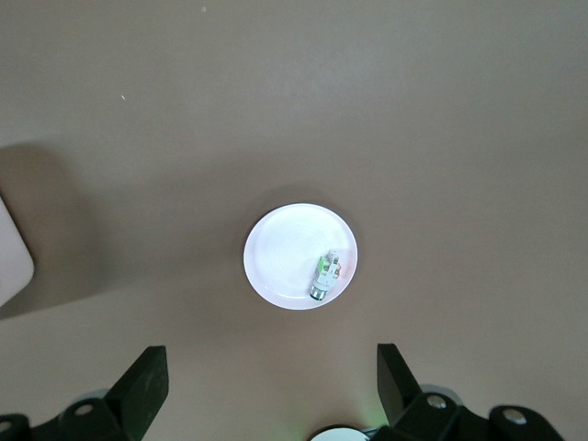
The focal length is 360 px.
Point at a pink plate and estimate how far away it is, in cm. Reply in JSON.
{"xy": [300, 255], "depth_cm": 58.8}
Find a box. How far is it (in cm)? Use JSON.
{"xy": [11, 253], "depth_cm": 50.5}
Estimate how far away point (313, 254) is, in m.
0.589
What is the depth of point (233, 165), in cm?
54.2
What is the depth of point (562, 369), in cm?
69.3
